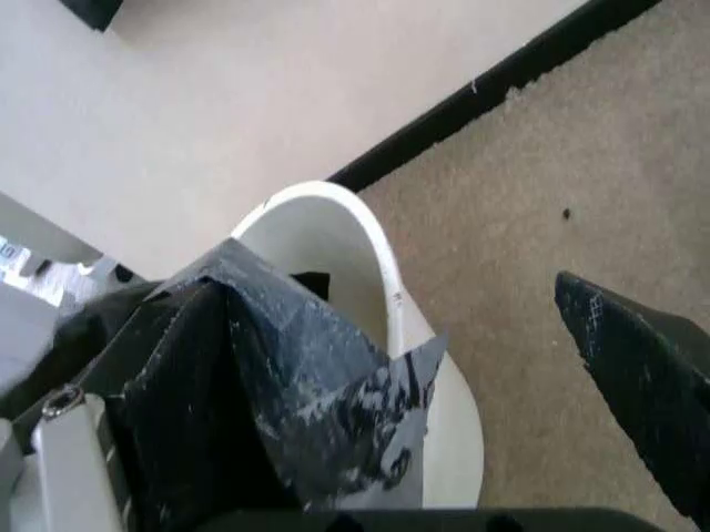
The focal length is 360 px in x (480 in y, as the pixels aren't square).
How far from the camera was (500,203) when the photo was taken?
511 mm

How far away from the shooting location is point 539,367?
0.41 metres

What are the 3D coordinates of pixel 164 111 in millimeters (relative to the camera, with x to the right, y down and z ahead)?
(-291, -181, 555)

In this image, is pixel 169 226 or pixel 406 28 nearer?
pixel 406 28

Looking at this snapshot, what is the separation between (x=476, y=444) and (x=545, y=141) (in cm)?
32.6

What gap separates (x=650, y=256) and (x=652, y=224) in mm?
30

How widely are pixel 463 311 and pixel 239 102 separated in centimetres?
40.6

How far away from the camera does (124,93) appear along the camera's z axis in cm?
53.2

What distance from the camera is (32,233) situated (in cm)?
100.0

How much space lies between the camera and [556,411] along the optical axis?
39.1cm

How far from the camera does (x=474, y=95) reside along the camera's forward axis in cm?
54.7

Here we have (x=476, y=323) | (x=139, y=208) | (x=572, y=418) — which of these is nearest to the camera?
(x=572, y=418)

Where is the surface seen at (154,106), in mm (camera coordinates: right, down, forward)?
(-303, -184, 549)

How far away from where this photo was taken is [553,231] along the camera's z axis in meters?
0.46

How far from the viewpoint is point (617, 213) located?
0.42m

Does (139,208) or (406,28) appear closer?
(406,28)

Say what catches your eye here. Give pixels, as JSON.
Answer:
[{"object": "bin", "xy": [444, 444]}]

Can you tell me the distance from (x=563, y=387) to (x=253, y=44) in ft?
1.65
